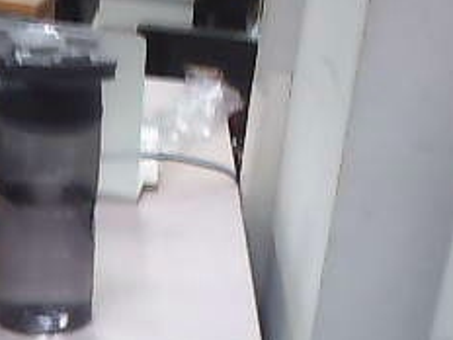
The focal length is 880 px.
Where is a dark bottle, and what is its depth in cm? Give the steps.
Pixel: (45, 92)
Endpoints: (29, 333), (58, 29)
Apparent span = √((58 − 29)² + (333 − 29)²) = 305 px
True span ≈ 20.8 cm
Depth = focal length × true span / apparent span = 880 × 20.8 / 305 = 60.0 cm
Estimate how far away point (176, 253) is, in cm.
77.6
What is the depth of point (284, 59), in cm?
87.5
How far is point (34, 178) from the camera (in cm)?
58.1
